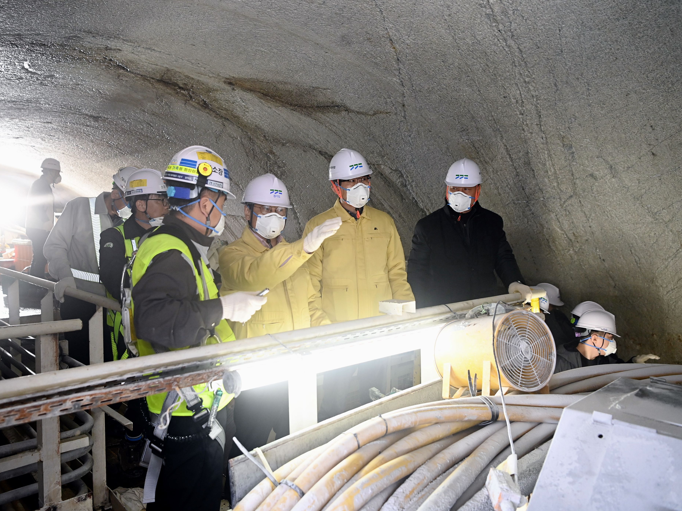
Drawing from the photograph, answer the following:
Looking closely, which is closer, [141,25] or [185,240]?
[185,240]

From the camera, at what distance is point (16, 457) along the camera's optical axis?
2387mm

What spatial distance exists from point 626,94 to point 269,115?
11.6 ft

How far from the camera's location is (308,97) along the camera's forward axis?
4.87 meters

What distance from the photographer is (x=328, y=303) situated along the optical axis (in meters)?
3.45

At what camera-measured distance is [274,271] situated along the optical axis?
2.41 m

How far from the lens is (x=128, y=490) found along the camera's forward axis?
2.85 m

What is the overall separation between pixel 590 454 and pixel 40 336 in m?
2.32

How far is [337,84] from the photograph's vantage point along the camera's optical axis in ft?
14.7

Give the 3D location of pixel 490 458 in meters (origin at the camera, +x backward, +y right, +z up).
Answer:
(-1.59, 0.48, -0.66)

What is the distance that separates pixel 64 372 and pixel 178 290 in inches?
24.3

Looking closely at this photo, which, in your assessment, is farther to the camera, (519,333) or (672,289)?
(672,289)

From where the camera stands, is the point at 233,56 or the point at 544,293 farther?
the point at 233,56

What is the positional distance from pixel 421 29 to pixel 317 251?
5.56 ft

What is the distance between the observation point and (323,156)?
5658 mm

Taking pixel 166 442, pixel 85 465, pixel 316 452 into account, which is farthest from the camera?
pixel 85 465

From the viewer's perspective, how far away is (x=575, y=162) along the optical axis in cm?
370

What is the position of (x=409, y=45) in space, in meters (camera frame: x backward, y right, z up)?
(-3.60, 0.50, 1.55)

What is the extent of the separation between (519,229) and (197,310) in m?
3.43

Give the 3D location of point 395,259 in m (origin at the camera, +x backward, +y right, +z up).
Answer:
(-3.49, 0.39, -0.03)

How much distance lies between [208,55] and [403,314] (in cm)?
348

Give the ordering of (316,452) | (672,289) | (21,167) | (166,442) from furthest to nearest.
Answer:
(21,167) > (672,289) > (166,442) > (316,452)

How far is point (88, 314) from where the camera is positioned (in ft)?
12.9
